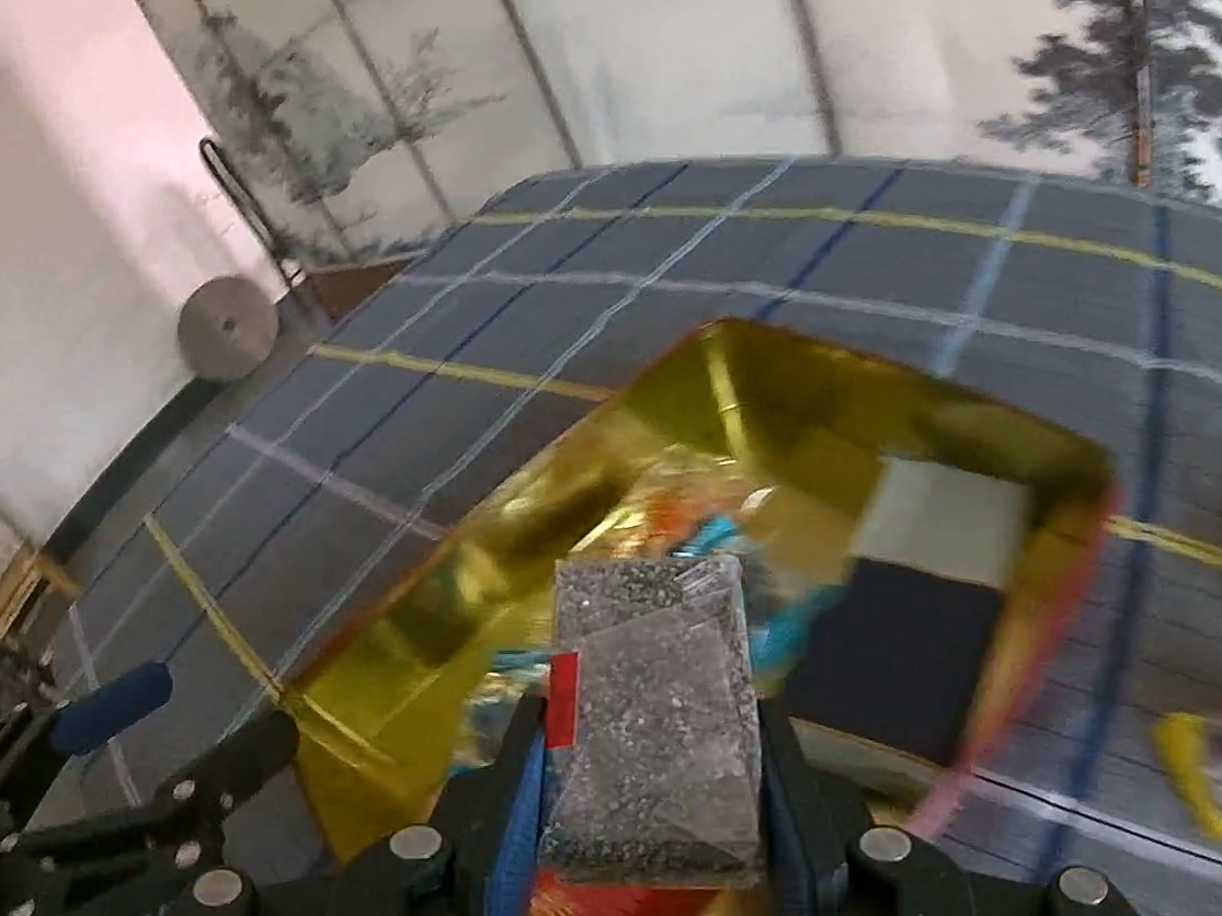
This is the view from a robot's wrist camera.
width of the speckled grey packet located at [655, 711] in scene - 3.4 cm.
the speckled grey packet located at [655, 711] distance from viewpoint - 10.6 cm.
